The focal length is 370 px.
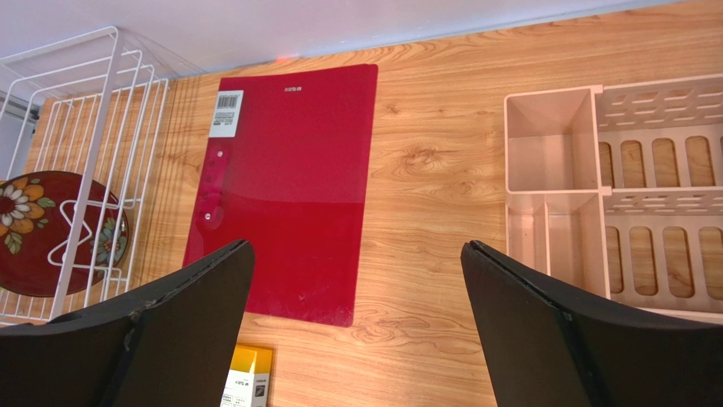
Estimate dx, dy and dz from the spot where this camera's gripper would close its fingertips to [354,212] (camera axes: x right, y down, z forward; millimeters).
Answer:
(-2, -6, 265)

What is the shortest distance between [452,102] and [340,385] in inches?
12.86

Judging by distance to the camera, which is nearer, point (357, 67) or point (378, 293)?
point (378, 293)

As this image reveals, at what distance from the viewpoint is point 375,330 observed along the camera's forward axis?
376 mm

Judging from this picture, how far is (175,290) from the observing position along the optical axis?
9.2 cm

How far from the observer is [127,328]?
0.233 ft

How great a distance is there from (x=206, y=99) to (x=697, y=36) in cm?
58.1

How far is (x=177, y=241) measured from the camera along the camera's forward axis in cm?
49.9

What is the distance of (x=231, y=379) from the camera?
39.8cm

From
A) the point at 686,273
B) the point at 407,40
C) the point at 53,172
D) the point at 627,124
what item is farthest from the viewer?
the point at 53,172

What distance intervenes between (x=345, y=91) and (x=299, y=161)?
4.13 inches

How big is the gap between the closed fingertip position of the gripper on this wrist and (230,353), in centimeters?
6.1

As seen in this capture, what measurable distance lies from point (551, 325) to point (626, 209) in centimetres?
28.7

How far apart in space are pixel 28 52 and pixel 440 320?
0.692m

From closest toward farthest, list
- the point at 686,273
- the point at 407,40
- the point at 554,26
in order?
the point at 686,273 → the point at 554,26 → the point at 407,40

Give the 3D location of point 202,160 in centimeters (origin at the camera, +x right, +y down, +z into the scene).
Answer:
(-22.0, -5.9, 51.8)

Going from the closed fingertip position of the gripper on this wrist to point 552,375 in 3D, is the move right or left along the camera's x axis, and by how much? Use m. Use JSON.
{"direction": "right", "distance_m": 0.043}

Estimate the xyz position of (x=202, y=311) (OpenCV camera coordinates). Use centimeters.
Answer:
(-4.4, 3.1, 10.3)

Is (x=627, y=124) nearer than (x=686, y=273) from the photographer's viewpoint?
No

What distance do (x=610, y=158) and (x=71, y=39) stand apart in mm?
679

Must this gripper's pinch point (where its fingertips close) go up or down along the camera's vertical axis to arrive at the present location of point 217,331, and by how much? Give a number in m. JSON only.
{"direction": "down", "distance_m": 0.023}

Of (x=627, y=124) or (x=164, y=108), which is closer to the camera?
(x=627, y=124)

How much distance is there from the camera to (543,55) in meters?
0.382

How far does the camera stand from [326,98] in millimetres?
464

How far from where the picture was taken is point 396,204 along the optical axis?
400 mm

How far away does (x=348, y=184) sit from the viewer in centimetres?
42.5

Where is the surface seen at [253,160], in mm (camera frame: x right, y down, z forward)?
(-136, -55, 479)
